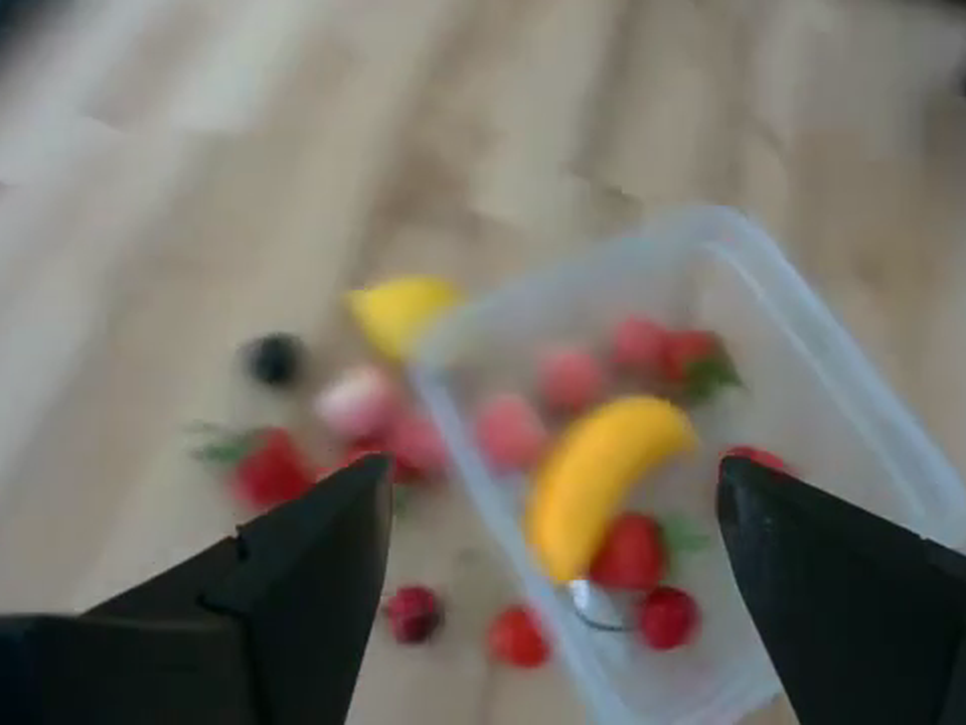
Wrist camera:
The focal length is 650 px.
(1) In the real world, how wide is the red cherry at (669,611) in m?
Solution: 0.025
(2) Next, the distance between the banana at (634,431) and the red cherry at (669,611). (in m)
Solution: 0.073
